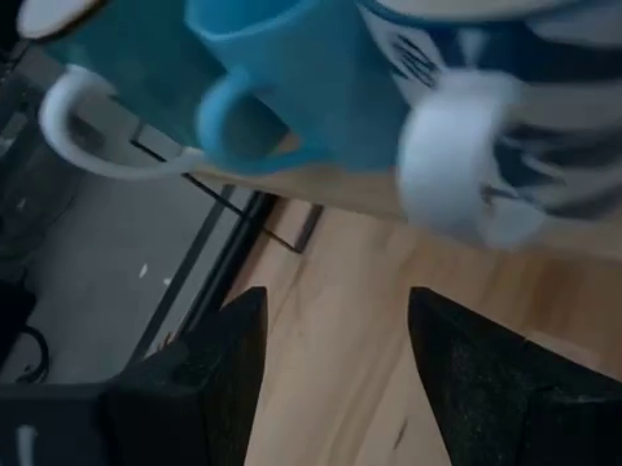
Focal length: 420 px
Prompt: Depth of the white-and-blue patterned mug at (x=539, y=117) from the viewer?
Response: Its depth is about 9.1 centimetres.

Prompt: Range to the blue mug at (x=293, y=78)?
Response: Looks like 14.0 centimetres.

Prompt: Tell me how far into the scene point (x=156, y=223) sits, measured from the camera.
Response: It's 180.1 centimetres away.

